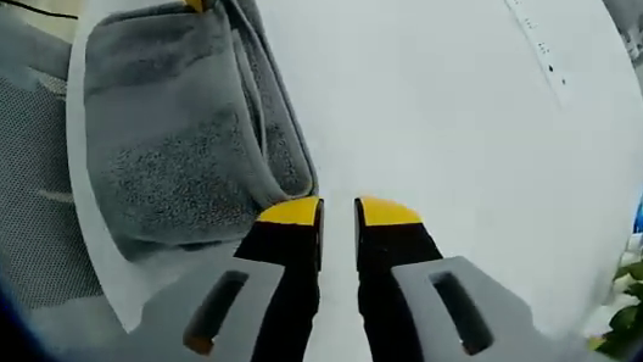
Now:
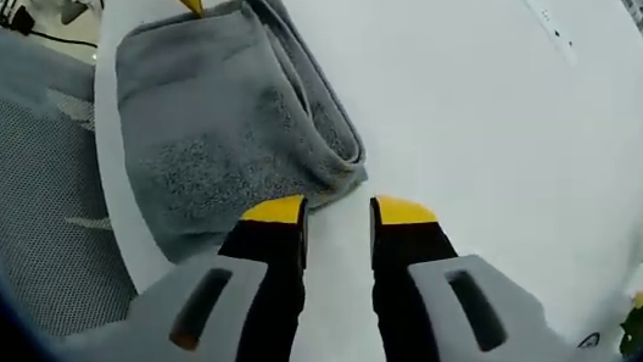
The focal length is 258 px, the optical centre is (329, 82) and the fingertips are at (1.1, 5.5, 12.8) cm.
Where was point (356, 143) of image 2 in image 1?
[310, 174]
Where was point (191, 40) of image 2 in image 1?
[160, 38]
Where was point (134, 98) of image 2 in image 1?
[99, 94]
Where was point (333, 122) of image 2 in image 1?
[289, 149]
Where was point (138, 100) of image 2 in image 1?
[102, 97]
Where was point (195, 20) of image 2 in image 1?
[169, 14]
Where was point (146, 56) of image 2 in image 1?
[114, 50]
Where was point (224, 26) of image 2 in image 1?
[194, 26]
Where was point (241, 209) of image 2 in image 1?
[192, 227]
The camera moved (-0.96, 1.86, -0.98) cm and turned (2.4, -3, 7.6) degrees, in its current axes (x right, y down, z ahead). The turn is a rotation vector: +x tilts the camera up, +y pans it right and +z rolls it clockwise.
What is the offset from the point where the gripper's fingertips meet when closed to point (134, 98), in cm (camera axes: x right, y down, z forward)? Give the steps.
Same point in image 1: (99, 94)
Lens distortion: too large to triangulate
Estimated depth ≈ 15.7 cm
Right of the camera ≈ -15.1 cm
Down from the camera ≈ 1.2 cm
Offset = (right, down, depth) - fingertips = (-15.1, 1.2, 15.7) - (1.1, 5.5, 12.8) = (-16.2, -4.3, 2.9) cm
Would the fingertips close on that exact spot? no
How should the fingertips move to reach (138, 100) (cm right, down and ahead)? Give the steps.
Same point in image 1: (102, 97)
Lens distortion: too large to triangulate
Estimated depth ≈ 15.7 cm
Right of the camera ≈ -14.7 cm
Down from the camera ≈ 1.4 cm
Offset = (right, down, depth) - fingertips = (-14.7, 1.4, 15.7) - (1.1, 5.5, 12.8) = (-15.8, -4.1, 2.9) cm
Would the fingertips close on that exact spot? no
